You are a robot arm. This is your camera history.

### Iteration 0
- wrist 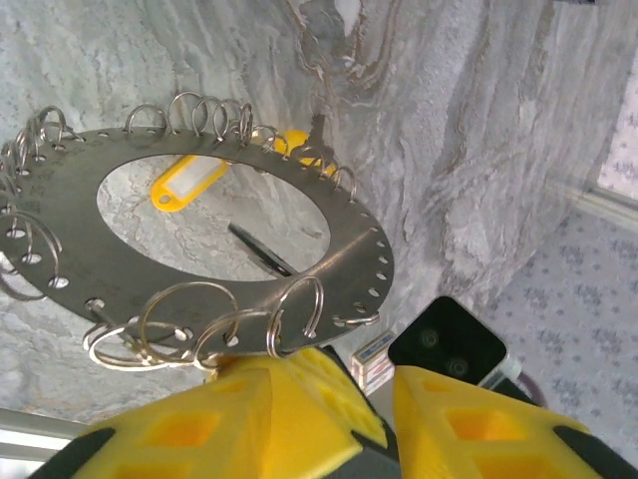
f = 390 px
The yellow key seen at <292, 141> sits 0.181 meters from the gripper's fingertips.

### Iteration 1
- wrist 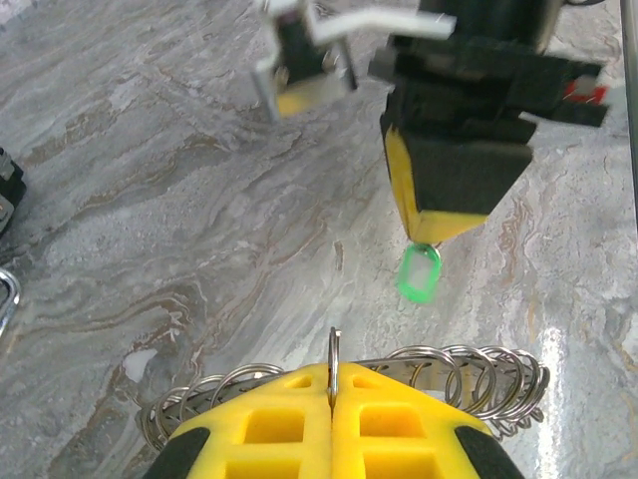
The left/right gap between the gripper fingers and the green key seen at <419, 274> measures 0.054 meters to the right.
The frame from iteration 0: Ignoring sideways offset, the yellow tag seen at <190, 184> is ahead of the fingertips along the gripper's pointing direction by 0.134 meters.

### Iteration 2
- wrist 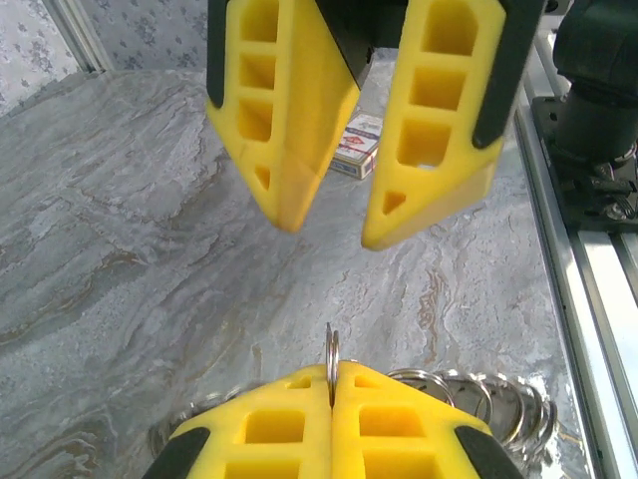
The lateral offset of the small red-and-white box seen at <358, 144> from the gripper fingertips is 0.029 meters to the right.

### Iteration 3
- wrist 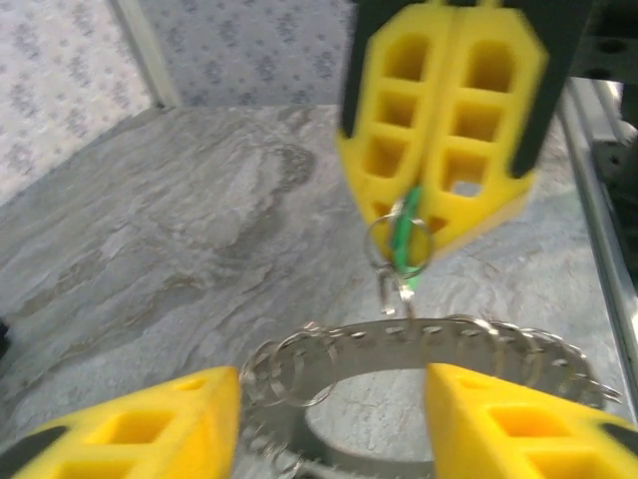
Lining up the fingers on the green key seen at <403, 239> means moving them 0.019 meters to the right and 0.029 meters up.
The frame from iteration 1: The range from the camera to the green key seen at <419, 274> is 0.233 meters.
